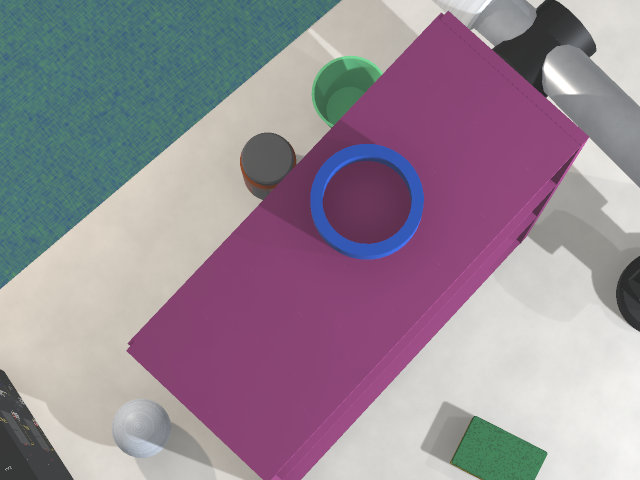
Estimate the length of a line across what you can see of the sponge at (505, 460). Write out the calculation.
True size ~ 9.4 cm
Edge pixels: (461, 439), (536, 476)
Size in the image = sqrt((536 - 461)**2 + (476 - 439)**2) = 84 px
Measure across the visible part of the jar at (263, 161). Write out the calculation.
True size ~ 6.6 cm
Edge pixels: (245, 181), (285, 139)
Size in the image = sqrt((285 - 245)**2 + (181 - 139)**2) = 58 px
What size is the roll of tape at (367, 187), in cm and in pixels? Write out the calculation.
True size ~ 9.9 cm
Edge pixels: (367, 144), (367, 259)
Size in the image = 259 - 144 = 115 px
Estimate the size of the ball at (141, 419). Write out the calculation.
True size ~ 6.5 cm
Edge pixels: (141, 399), (141, 457)
Size in the image = 457 - 399 = 58 px
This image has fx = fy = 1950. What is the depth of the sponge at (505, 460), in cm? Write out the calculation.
Depth = focal length * true size / size in the image = 1950 * 9.4 / 84 = 218.2 cm
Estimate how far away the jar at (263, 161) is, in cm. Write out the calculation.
Depth = focal length * true size / size in the image = 1950 * 6.6 / 58 = 221.9 cm
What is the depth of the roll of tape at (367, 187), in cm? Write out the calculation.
Depth = focal length * true size / size in the image = 1950 * 9.9 / 115 = 167.9 cm
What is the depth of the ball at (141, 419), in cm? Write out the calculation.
Depth = focal length * true size / size in the image = 1950 * 6.5 / 58 = 218.5 cm
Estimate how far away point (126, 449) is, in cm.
218.0
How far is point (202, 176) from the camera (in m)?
2.28
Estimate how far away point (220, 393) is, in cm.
165.3
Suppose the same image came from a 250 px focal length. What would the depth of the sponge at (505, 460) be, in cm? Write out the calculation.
Depth = focal length * true size / size in the image = 250 * 9.4 / 84 = 28.0 cm
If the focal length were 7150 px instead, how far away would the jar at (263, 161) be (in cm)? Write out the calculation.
Depth = focal length * true size / size in the image = 7150 * 6.6 / 58 = 813.6 cm
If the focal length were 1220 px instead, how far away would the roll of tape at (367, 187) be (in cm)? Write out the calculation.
Depth = focal length * true size / size in the image = 1220 * 9.9 / 115 = 105.0 cm
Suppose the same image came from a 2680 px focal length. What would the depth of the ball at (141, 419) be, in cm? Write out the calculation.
Depth = focal length * true size / size in the image = 2680 * 6.5 / 58 = 300.3 cm
